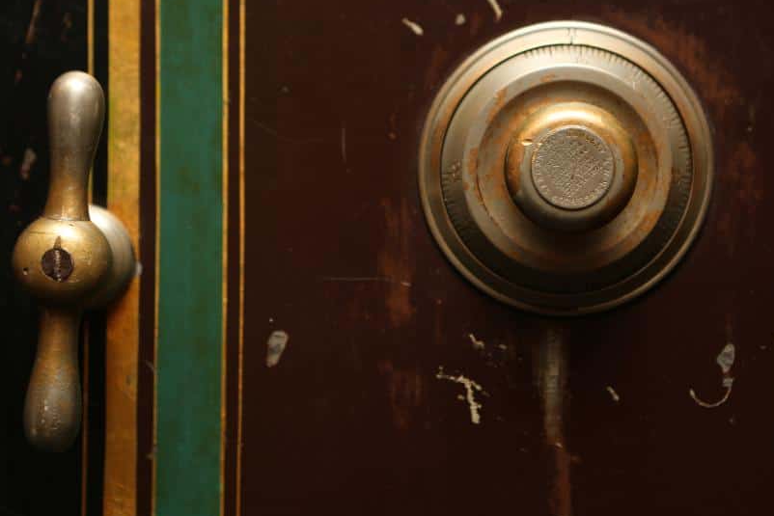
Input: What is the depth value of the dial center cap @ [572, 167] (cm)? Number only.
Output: 43.3
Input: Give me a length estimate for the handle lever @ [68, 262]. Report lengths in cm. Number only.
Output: 11.2
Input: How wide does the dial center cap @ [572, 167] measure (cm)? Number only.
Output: 2.5
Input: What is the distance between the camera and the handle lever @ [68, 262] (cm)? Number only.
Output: 43.0
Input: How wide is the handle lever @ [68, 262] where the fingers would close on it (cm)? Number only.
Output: 3.6
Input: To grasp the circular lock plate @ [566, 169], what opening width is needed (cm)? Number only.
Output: 9.0
